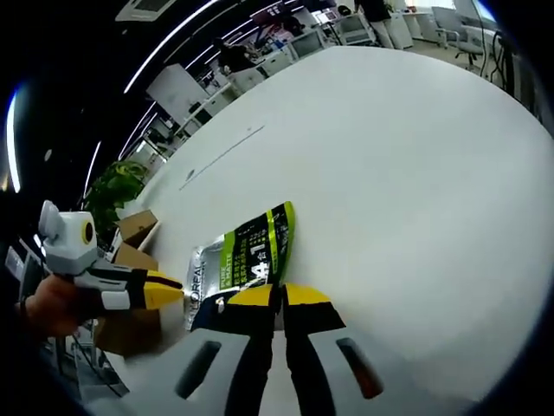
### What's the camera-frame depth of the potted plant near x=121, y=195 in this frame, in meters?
0.523 m

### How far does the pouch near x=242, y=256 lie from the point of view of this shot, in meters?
0.173 m

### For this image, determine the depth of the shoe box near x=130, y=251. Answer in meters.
0.244 m

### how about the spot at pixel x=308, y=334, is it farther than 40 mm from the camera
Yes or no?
Yes

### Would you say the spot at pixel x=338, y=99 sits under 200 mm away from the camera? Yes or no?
No

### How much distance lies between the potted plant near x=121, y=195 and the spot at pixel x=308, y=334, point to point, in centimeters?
78.7 cm

